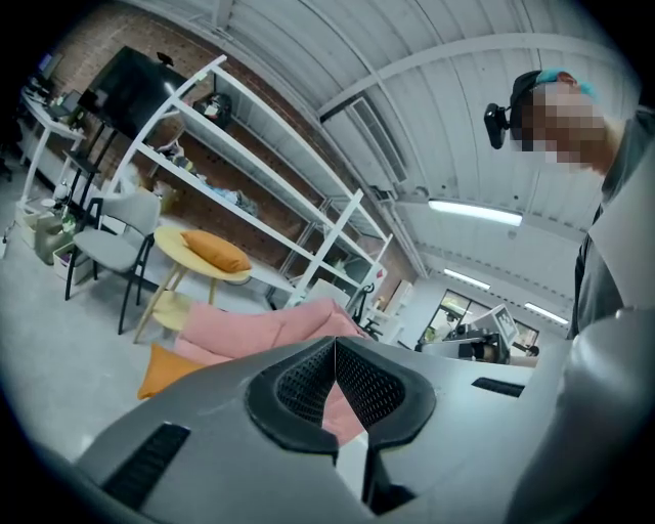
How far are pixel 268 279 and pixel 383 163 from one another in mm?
2142

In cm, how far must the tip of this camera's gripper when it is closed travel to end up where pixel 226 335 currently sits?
68.1

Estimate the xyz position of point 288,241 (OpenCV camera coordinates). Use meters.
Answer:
(-0.434, -0.199, 1.526)

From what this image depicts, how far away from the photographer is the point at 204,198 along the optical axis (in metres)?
1.41

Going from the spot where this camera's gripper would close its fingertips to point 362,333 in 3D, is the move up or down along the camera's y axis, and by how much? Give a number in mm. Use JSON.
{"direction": "down", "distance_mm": 306}

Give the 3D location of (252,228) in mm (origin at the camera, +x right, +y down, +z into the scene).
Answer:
(-1014, -412, 1853)

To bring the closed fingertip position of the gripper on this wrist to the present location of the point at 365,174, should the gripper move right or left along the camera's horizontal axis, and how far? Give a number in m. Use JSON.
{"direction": "right", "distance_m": 0.555}

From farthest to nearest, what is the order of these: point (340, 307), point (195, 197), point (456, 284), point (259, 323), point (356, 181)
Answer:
point (456, 284)
point (356, 181)
point (195, 197)
point (340, 307)
point (259, 323)

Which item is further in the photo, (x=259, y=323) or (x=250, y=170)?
(x=250, y=170)

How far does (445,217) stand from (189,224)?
12.832 ft

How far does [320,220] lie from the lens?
68.78 inches

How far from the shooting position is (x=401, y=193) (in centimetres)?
268.1

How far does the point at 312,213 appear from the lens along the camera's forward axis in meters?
1.69

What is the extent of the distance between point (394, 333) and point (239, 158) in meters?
5.09

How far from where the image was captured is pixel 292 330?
738mm

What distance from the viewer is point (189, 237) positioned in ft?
1.98

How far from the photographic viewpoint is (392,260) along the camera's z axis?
4032 mm

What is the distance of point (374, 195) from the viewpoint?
9.014ft

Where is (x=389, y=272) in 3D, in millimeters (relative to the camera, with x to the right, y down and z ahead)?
(1605, 334, 4125)

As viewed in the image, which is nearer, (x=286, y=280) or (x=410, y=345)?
(x=286, y=280)

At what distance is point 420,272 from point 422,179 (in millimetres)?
3769

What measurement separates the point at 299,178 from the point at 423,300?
5.49m

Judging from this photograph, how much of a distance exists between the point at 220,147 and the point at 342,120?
1432 mm

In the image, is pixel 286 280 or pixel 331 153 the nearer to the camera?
pixel 286 280

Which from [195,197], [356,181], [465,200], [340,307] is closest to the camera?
[340,307]

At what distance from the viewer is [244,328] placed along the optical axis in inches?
24.21

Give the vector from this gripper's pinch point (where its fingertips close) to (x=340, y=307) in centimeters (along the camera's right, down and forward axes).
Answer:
(4.5, 21.8, 76.4)
